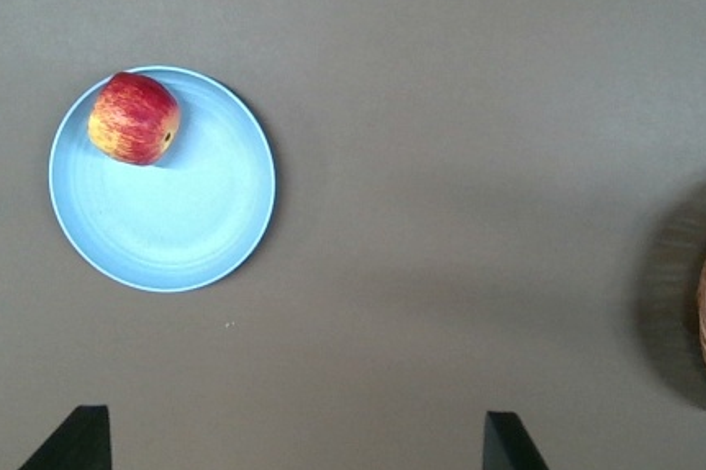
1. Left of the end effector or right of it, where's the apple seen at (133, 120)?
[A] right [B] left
[B] left
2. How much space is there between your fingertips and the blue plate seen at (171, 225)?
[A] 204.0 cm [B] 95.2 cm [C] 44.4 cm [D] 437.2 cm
[C] 44.4 cm
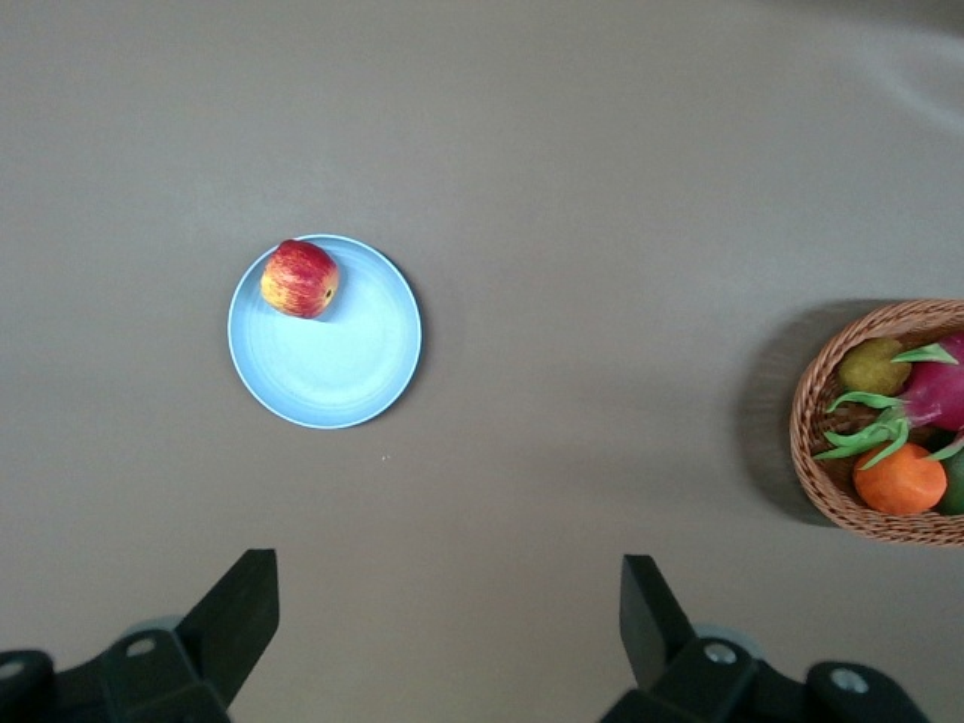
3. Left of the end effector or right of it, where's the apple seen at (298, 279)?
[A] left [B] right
[A] left
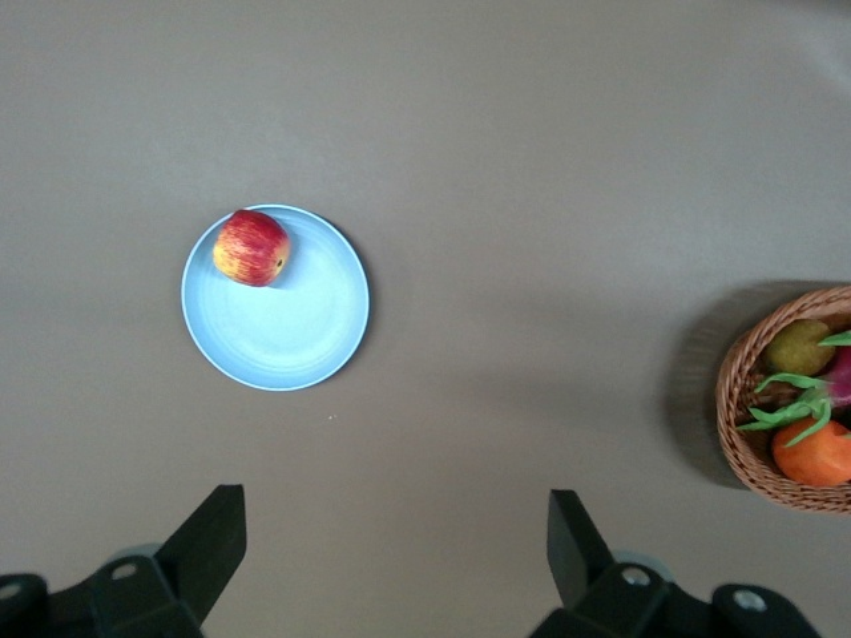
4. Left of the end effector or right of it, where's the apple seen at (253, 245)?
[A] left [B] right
[A] left
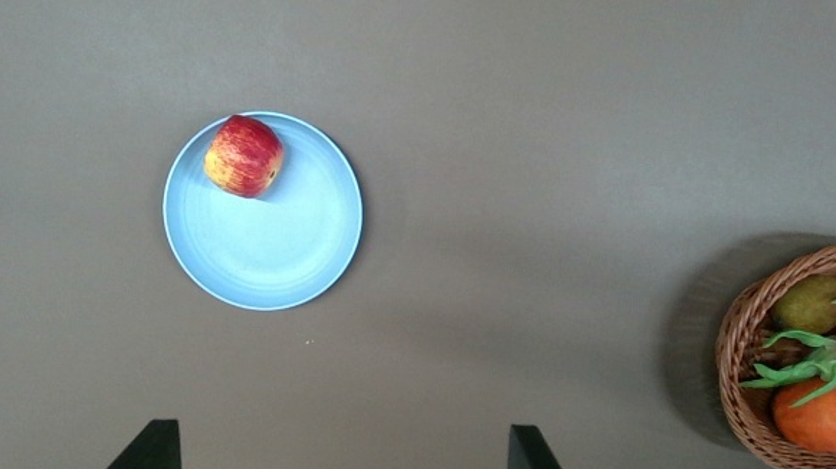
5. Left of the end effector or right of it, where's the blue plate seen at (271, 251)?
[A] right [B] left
[B] left
